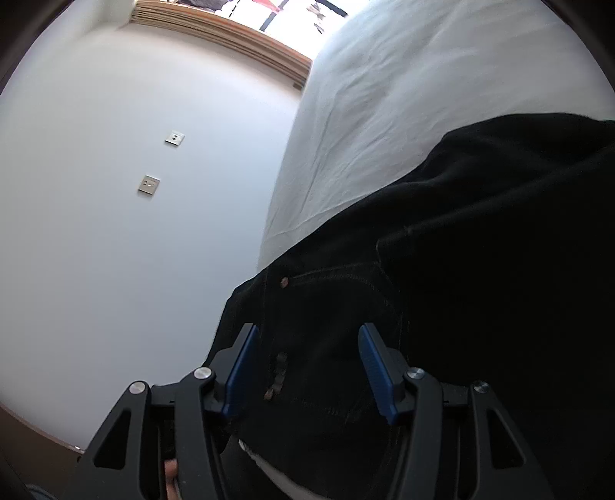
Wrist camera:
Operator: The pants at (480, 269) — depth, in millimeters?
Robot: About 109 millimeters from the camera.
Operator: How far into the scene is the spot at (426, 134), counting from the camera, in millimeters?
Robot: Depth: 186 millimeters.
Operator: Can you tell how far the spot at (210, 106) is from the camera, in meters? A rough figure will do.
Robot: The camera is 1.23 meters from the spot at (210, 106).
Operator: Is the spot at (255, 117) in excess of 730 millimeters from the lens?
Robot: yes
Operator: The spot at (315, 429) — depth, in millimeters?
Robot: Maybe 168 millimeters.
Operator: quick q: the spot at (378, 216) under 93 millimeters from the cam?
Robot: no
